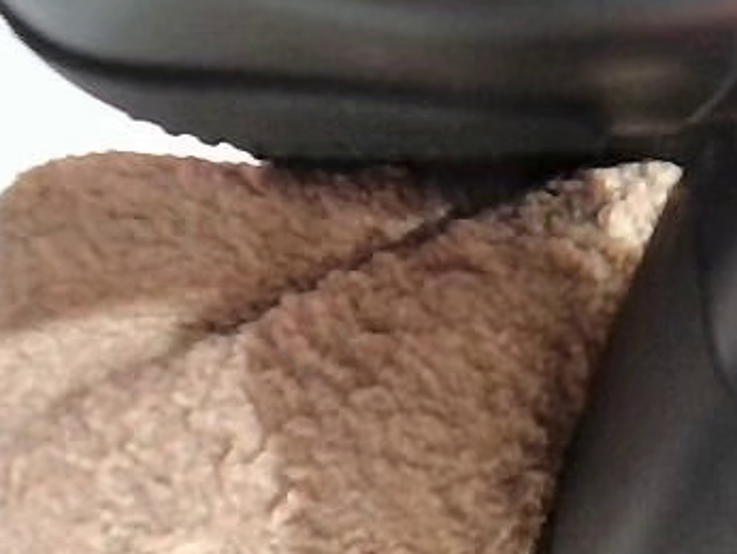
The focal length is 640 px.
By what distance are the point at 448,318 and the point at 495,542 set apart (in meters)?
0.03

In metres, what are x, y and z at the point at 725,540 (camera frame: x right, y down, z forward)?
(0.036, 0.027, 0.057)

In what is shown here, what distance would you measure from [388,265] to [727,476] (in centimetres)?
4.0

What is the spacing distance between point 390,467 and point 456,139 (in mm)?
35

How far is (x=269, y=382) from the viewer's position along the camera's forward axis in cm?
6.7

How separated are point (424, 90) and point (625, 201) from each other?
24mm

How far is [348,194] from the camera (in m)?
0.07

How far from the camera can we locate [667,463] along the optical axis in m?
0.06

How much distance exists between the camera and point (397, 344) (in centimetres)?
6.5

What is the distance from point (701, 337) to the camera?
0.170 feet

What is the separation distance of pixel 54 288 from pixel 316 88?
0.114 feet

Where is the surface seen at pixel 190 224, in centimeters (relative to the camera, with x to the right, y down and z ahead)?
(-1.8, -0.5, 7.4)

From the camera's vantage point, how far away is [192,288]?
0.07 m

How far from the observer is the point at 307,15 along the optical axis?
58 mm

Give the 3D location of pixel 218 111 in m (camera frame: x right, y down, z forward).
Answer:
(-0.014, -0.016, 0.071)

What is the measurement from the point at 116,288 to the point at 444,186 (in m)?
0.04

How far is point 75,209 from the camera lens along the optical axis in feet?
0.25

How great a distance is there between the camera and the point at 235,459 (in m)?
0.07
